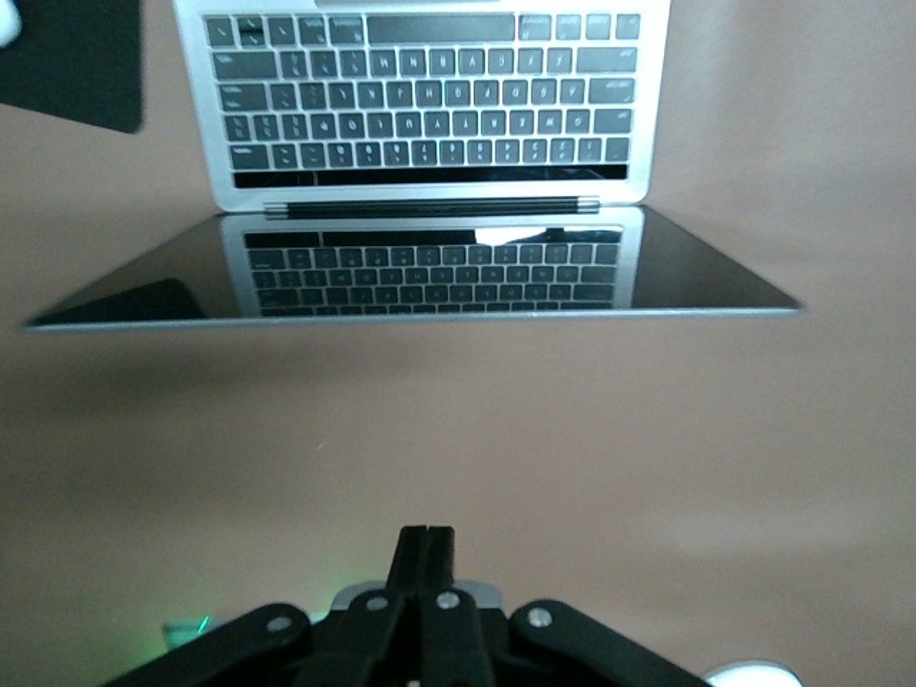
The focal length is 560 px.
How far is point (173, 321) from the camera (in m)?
0.222
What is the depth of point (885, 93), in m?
0.374
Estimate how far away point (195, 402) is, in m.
0.457
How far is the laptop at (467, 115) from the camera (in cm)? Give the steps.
True size: about 30.5 cm
Edge pixels: (198, 115), (656, 115)
Size in pixels = 656 - 198 = 458 px
Distance = focal length * true size / size in pixels = 560 * 30.5 / 458 = 37.3 cm
